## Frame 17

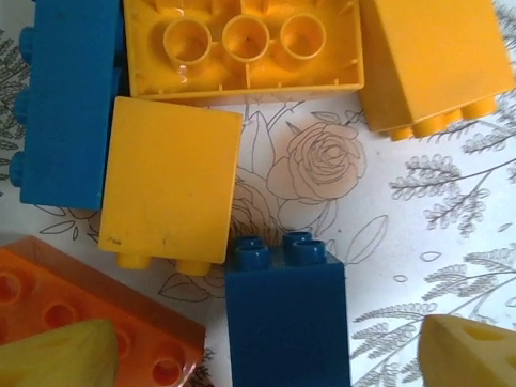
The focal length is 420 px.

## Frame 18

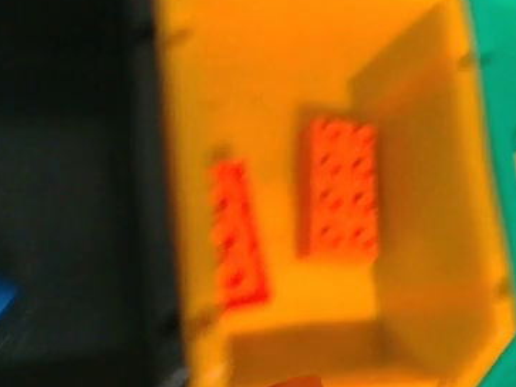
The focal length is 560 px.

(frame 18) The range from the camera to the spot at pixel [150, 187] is 16.4 cm.
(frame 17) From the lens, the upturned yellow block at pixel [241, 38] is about 11.9 cm away.
